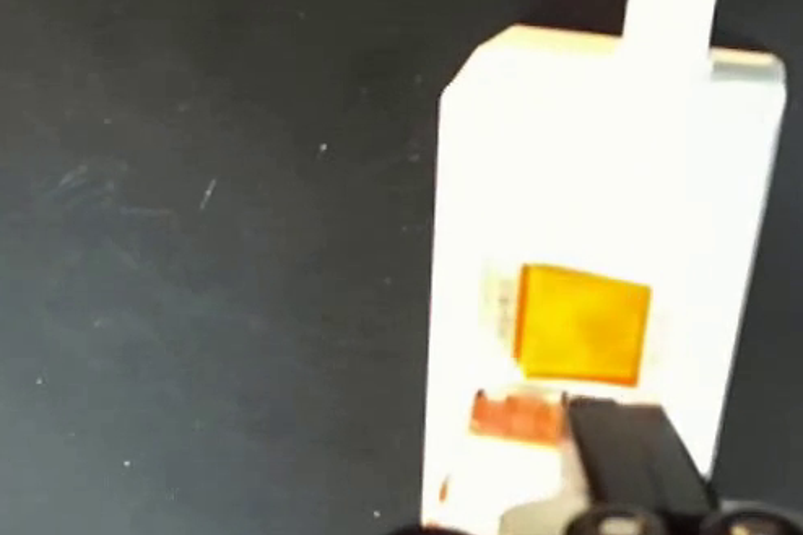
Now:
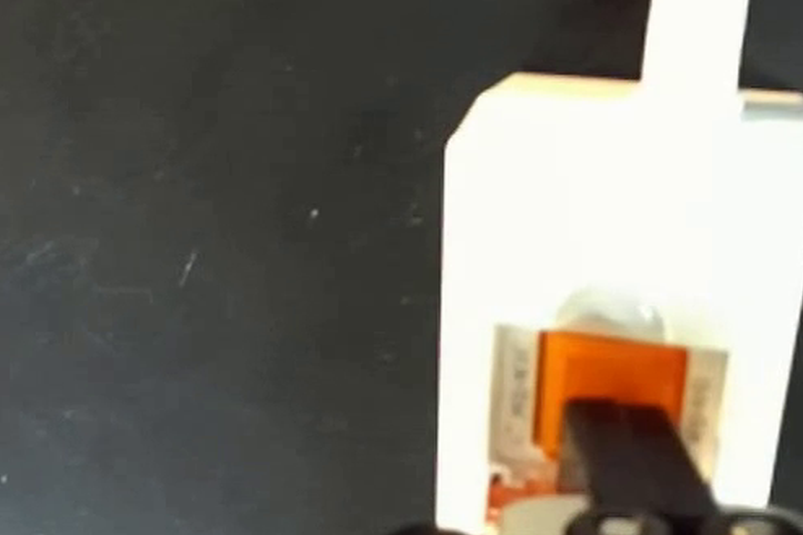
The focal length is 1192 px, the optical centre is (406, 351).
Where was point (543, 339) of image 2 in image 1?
[525, 270]
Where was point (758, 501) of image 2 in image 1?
[706, 420]
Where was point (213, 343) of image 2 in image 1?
[230, 264]
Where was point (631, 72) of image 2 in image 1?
[614, 29]
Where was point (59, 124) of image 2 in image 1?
[92, 58]
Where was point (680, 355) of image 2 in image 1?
[644, 291]
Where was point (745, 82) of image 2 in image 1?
[717, 41]
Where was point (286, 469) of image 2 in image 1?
[295, 379]
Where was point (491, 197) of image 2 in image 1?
[476, 143]
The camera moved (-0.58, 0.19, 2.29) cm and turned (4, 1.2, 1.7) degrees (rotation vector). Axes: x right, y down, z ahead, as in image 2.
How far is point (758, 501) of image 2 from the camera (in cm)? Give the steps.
Match in image 1: (706, 420)
Lens distortion: small
Corrected for the turn = (706, 420) rotated by (-4, -1.2, -1.7) degrees = (685, 495)
Shift in x = 685 - 758 = -73 px
Pixels from centre = 685 - 406 = 279 px
Depth = (focal length * move right - pixels from centre * move ahead) / shift = (1192 * (-0.58) - 279 * 2.29) / (-73) = (-691.36 - 638.91) / (-73) = -1330.27 / (-73) = 18.2 cm
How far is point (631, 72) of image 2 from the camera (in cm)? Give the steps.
Match in image 1: (614, 29)
Lens distortion: small
Corrected for the turn = (614, 29) rotated by (-4, -1.2, -1.7) degrees = (577, 112)
Shift in x = 577 - 631 = -54 px
Pixels from centre = 577 - 406 = 171 px
Depth = (focal length * move right - pixels from centre * move ahead) / shift = (1192 * (-0.58) - 171 * 2.29) / (-54) = (-691.36 - 391.59) / (-54) = -1082.95 / (-54) = 20.1 cm
